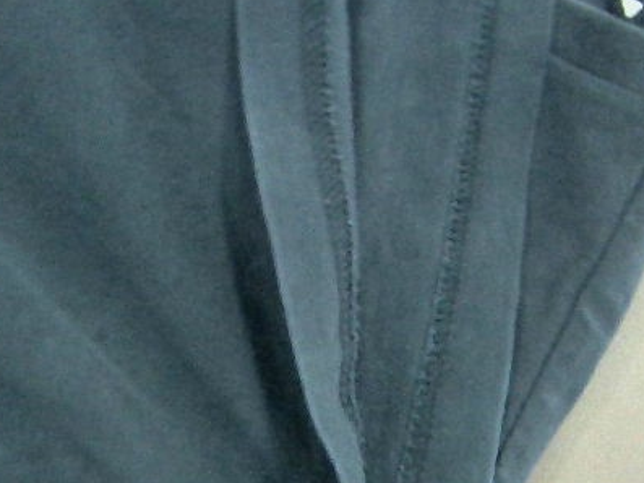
the spot at pixel 171,115 camera distance	7.4 inches.
camera depth of the spot at pixel 385,472	7.1 inches.
the spot at pixel 140,192 depth	7.1 inches.
depth reading for the spot at pixel 98,326	6.9 inches.
point-to-point distance the spot at pixel 171,115–the spot at pixel 398,406	3.6 inches.
lens-to-spot at pixel 398,406 distance	7.2 inches.
